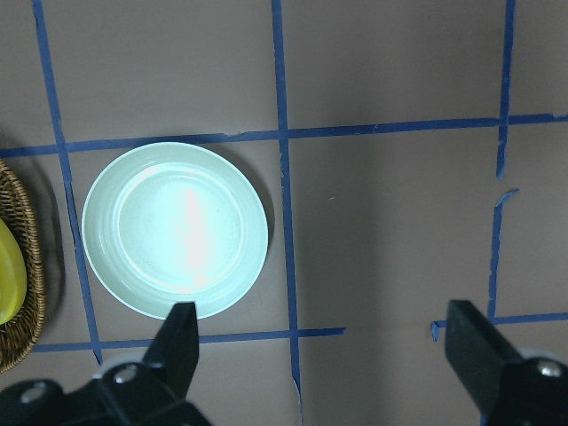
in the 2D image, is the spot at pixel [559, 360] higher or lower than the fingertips lower
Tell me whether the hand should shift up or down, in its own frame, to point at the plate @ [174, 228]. down
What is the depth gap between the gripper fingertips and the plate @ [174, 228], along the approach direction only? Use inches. 11.7
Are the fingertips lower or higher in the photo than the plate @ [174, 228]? lower
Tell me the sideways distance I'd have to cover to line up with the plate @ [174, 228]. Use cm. left by 14.8
